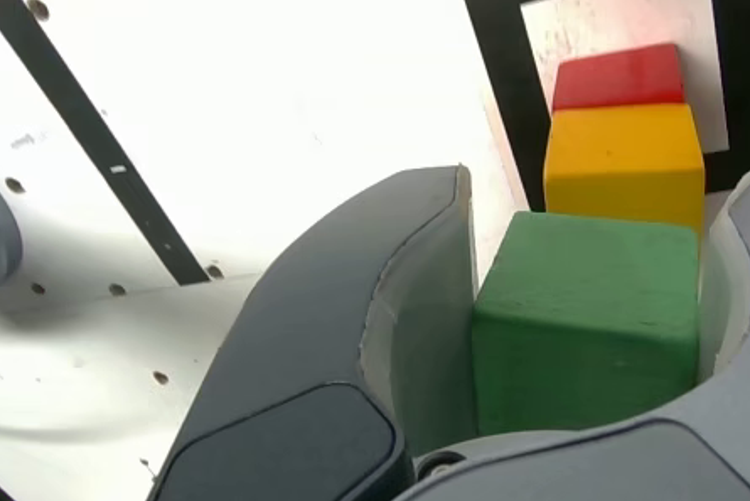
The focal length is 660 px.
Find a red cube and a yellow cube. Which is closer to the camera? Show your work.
Red cube: at (619, 78), depth ≈ 21.1 cm
Yellow cube: at (626, 162), depth ≈ 17.0 cm
Compare the depths: 17.0 < 21.1
Closer: yellow cube
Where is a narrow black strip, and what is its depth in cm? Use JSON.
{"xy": [88, 130], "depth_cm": 29.0}
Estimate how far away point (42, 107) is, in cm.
28.6
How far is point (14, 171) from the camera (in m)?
0.31
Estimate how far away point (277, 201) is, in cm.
29.4
